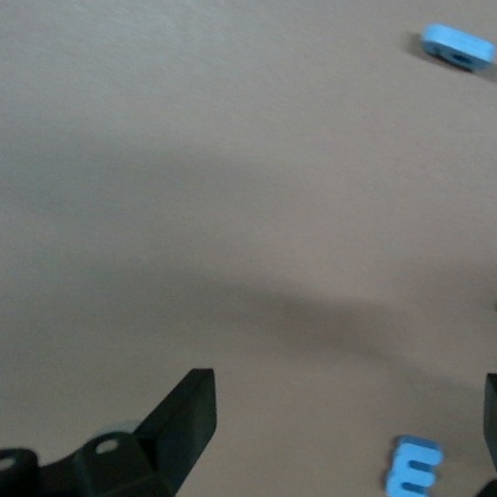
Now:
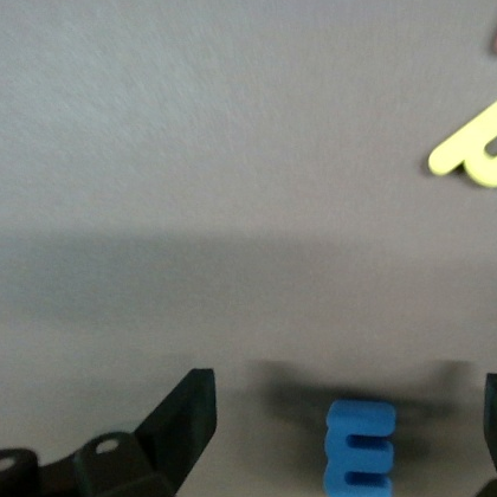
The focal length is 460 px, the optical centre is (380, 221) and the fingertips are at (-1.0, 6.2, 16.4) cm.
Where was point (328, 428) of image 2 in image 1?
[398, 455]
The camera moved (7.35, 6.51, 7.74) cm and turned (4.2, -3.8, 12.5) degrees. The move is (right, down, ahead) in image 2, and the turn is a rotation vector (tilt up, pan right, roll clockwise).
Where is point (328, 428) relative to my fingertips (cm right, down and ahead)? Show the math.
Same point in image 1: (398, 455)
Lens distortion: small
Corrected for the turn = (398, 455) rotated by (-4.2, 3.8, -12.5) degrees = (486, 488)
Disparity in x = 486 - 328 = 158 px
Pixels from centre = 486 - 380 = 106 px
Depth = (focal length × move right - pixels from centre × move ahead) / disparity = (460 × 7.35 - 106 × 7.74) / 158 = (3381 - 820.44) / 158 = 2560.56 / 158 = 16.2 cm
Right of the camera = (x - centre x) × depth / focal length = (328 - 380) × 16.2 / 460 = -1.8 cm
Down from the camera = (y - centre y) × depth / focal length = (428 - 221) × 16.2 / 460 = 7.3 cm
From the fingertips = (right, down, depth) - fingertips = (-1.8, 7.3, 16.2) - (-1.0, 6.2, 16.4) = (-0.8, 1.1, -0.2) cm
Would closing now pinch that exact spot? maybe
